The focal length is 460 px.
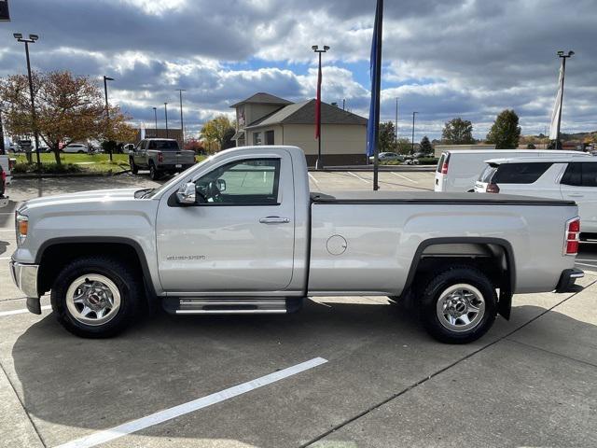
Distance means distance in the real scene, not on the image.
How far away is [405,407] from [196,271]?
2.14m

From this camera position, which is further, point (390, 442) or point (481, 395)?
point (481, 395)

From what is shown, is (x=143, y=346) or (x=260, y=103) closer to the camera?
(x=143, y=346)

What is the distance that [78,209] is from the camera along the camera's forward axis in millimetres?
4238

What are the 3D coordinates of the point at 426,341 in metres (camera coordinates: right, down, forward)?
(1.26, 1.15, 4.55)

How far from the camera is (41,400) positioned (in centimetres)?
334

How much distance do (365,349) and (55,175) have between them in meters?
22.6

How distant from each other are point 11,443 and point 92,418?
470 mm

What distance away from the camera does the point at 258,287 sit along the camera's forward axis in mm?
4363

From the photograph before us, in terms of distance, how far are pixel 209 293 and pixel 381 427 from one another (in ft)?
6.68

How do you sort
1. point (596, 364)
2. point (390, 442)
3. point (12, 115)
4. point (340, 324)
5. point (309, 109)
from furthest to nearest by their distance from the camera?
point (309, 109)
point (12, 115)
point (340, 324)
point (596, 364)
point (390, 442)

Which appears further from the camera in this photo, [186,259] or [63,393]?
[186,259]

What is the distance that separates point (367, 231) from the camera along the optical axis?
13.9 ft

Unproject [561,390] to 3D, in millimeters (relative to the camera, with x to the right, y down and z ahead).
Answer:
(2038, 1292, 3588)

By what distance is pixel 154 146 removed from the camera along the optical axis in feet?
76.4

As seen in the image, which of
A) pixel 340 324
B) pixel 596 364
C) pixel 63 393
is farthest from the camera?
pixel 340 324

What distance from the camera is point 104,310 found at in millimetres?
4410

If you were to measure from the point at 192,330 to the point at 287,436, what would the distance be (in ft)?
6.74

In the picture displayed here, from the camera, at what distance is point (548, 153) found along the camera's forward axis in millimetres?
10617

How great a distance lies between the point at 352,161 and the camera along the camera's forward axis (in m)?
39.7

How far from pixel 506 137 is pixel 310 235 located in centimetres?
5946

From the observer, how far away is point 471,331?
4434 millimetres

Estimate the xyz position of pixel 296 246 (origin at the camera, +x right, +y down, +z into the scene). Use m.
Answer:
(-0.02, 0.21, 4.25)
